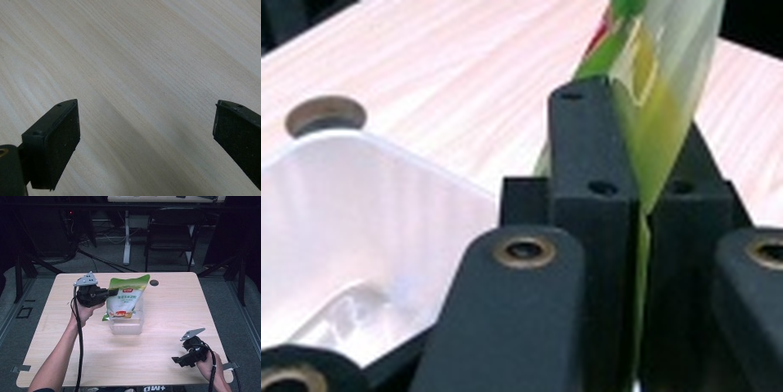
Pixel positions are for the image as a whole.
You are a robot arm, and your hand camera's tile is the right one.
From the camera, how far is the point at column 354, row 226? Round it.
Answer: 35 cm.
what depth is the point at column 320, row 121 at
Round it.
Answer: 47 cm.
Say the depth of the point at column 436, row 254. Round it.
Answer: 33 cm.
Not the pixel distance, the real one: how far is the point at column 487, row 130 from the point at column 436, row 254? Round it.
Answer: 15 cm.
